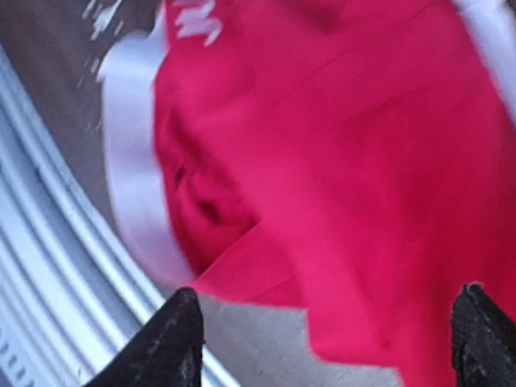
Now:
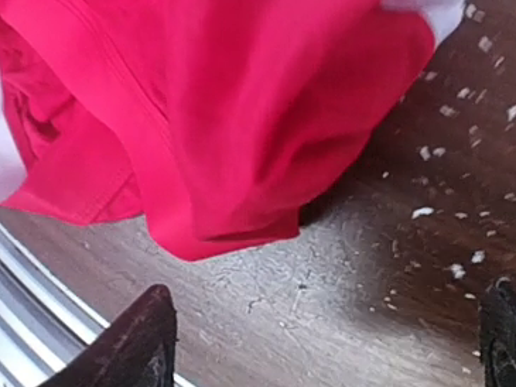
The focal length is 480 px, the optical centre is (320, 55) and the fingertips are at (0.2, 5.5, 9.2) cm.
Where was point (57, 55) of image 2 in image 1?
[260, 191]
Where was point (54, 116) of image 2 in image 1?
[218, 201]
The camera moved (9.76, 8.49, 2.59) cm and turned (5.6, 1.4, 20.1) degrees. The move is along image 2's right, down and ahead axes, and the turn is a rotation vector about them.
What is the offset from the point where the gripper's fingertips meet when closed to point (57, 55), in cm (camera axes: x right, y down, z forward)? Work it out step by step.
Match in image 1: (260, 191)
Lens distortion: too large to triangulate
Depth ≈ 17.2 cm
Right of the camera ≈ -10.5 cm
Down from the camera ≈ 0.0 cm
Offset = (right, down, depth) - fingertips = (-10.5, 0.0, 17.2) - (0.2, 5.5, 9.2) = (-10.7, -5.5, 8.0) cm
Between the fingers? no
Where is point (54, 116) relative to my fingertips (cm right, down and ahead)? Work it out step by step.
Match in image 1: (218, 201)
Lens distortion: too large to triangulate
Depth ≈ 19.5 cm
Right of the camera ≈ -12.1 cm
Down from the camera ≈ 2.8 cm
Offset = (right, down, depth) - fingertips = (-12.1, 2.8, 19.5) - (0.2, 5.5, 9.2) = (-12.3, -2.7, 10.3) cm
Between the fingers? no
